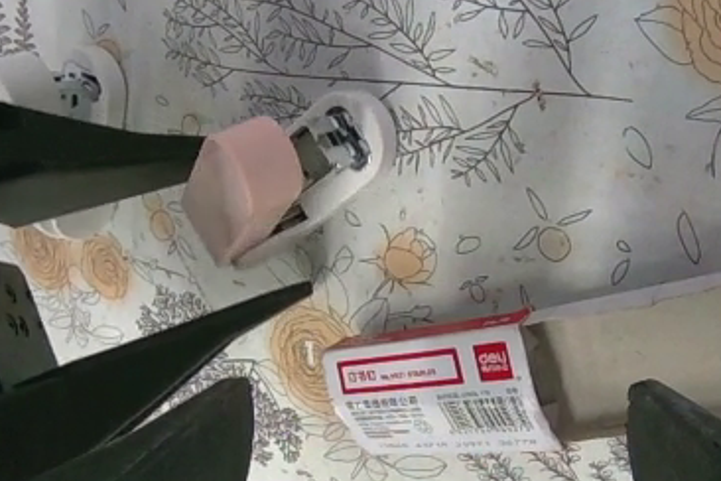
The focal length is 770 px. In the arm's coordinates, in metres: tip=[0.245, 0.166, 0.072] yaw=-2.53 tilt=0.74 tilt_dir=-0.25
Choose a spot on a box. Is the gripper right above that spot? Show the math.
Box: at (528, 379)
Spot straight below the gripper: (557, 305)
Offset right in the image ≈ -0.002 m
Offset up in the image ≈ -0.017 m
Image right, in the arm's axes = (cos(yaw), sin(yaw)) = (cos(-2.53), sin(-2.53)) = (-0.819, -0.574)
Image up, in the arm's axes = (-sin(yaw), cos(yaw)) = (0.574, -0.819)
Move = offset right * image right + offset up * image up = -0.002 * (-0.819, -0.574) + (-0.017) * (0.574, -0.819) = (-0.008, 0.015) m
Goal = tip + move = (0.245, 0.166) + (-0.008, 0.015) = (0.237, 0.181) m
Distance to move = sqrt((-0.008)^2 + 0.015^2) = 0.017 m
Lined up (within 0.02 m)? 0.017 < 0.02, so yes
